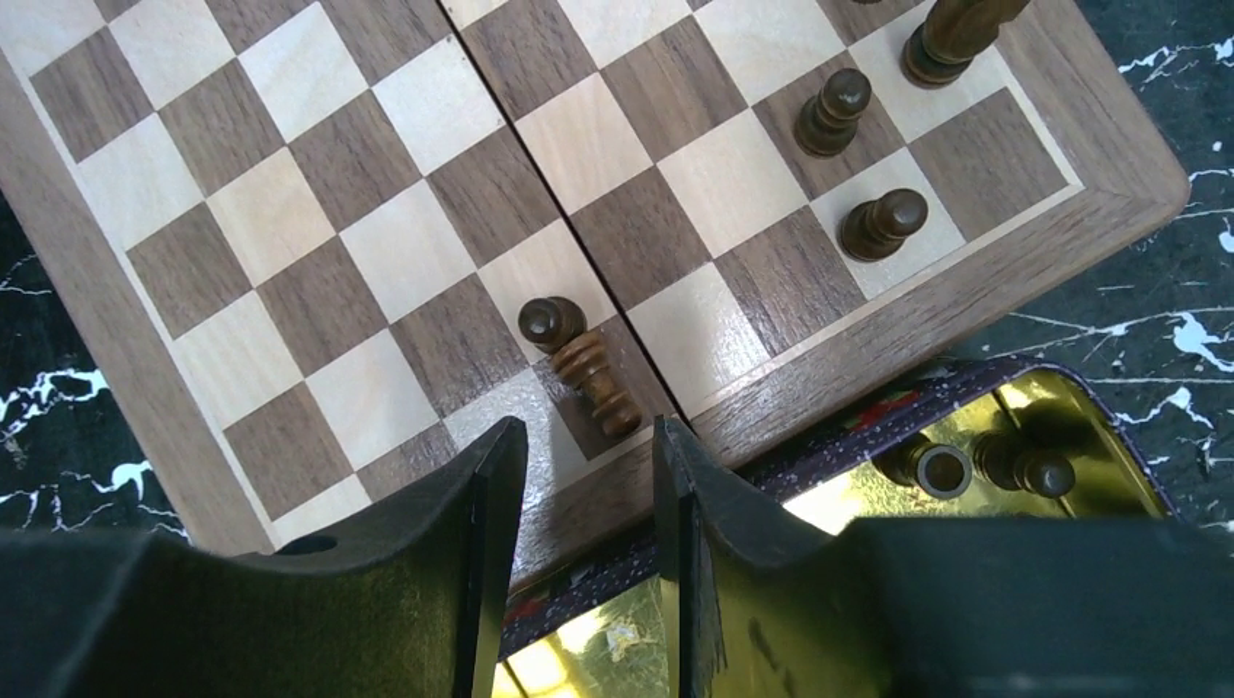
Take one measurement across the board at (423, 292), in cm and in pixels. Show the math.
Physical size: about 27.9 cm
Edge pixels: (60, 292), (1041, 292)
Size in pixels = 1041 - 60 = 981 px
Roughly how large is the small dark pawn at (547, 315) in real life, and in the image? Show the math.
Physical size: about 1.3 cm
Edge pixels: (535, 298), (566, 342)
Size in pixels = sqrt((566 - 535)^2 + (342 - 298)^2) = 54 px
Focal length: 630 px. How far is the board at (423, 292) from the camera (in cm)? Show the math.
Distance from the camera = focal length * physical size / size in pixels = 630 * 27.9 / 981 = 17.9 cm
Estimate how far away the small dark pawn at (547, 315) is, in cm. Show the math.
Distance from the camera = focal length * physical size / size in pixels = 630 * 1.3 / 54 = 15.2 cm
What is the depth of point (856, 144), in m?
0.167
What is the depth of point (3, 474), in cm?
21.6
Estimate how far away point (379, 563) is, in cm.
6.3
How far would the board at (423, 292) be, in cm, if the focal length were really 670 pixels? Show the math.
Distance from the camera = focal length * physical size / size in pixels = 670 * 27.9 / 981 = 19.1 cm
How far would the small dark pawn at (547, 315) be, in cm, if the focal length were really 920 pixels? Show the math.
Distance from the camera = focal length * physical size / size in pixels = 920 * 1.3 / 54 = 22.1 cm
